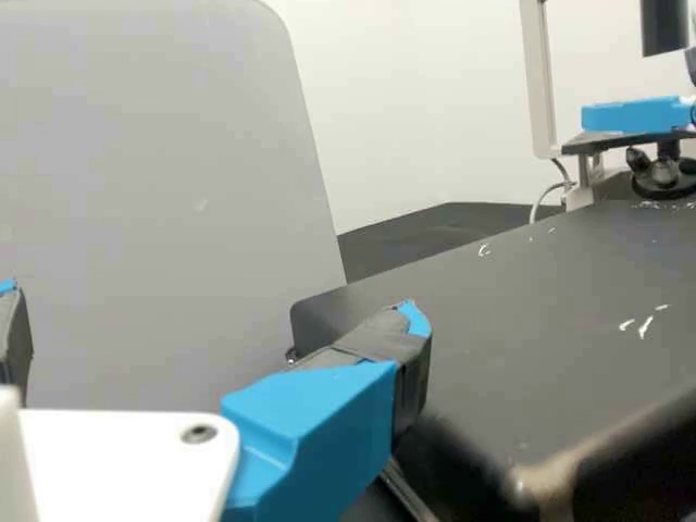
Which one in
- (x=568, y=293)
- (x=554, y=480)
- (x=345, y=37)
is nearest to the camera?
(x=554, y=480)

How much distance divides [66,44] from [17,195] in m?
0.095

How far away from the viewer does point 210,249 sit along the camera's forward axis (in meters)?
0.343

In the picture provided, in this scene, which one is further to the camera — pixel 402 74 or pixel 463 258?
pixel 402 74

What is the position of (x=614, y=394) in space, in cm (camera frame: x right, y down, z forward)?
(9.9, 4.8, 18.1)

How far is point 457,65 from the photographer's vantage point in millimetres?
1070

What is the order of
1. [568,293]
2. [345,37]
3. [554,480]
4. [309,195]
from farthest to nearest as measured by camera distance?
[345,37]
[309,195]
[568,293]
[554,480]

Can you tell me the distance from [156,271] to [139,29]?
15.5 centimetres

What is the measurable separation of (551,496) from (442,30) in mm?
1104

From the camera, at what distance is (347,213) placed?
108.4cm

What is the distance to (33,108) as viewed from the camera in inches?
11.37

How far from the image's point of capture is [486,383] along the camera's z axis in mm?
203

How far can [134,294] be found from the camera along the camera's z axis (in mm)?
321

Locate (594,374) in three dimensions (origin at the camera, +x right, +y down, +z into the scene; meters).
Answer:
(0.099, 0.044, 0.195)

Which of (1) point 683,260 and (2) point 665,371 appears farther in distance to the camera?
(1) point 683,260

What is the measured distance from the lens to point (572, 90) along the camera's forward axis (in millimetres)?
865

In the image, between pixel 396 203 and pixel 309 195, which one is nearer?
pixel 309 195

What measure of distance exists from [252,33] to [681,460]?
0.346m

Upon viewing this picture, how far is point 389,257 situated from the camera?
2.635ft

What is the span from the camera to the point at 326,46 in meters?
1.022

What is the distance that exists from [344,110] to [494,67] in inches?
12.66

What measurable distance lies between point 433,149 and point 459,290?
0.920 meters

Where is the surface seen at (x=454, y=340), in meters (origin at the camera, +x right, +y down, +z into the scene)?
(0.055, 0.040, 0.246)
